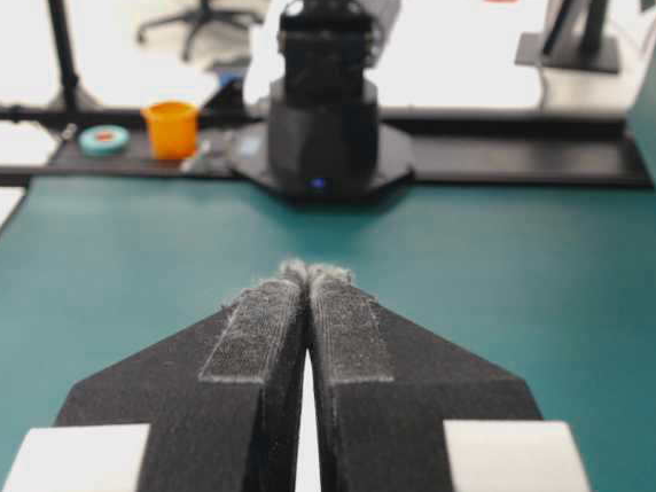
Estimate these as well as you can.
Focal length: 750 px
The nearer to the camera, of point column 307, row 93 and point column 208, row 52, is point column 307, row 93.
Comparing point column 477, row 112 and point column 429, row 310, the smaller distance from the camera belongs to point column 429, row 310.
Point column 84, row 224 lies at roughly 71.6 cm from the camera.
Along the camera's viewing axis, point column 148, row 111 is 83.6 cm out.
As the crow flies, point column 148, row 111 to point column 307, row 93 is 21.8 cm.
